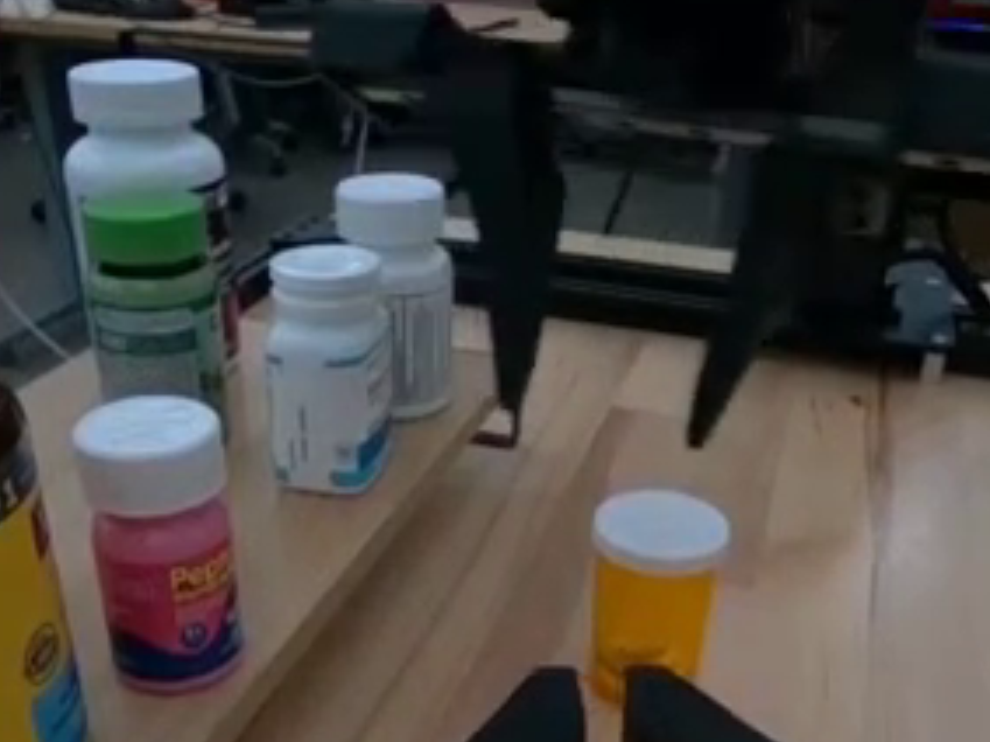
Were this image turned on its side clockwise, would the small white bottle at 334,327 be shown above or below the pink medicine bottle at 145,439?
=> Below.
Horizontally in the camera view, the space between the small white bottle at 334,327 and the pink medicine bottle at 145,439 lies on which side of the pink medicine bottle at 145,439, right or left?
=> Right.
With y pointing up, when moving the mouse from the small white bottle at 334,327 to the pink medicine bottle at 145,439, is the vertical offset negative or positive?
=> Negative.
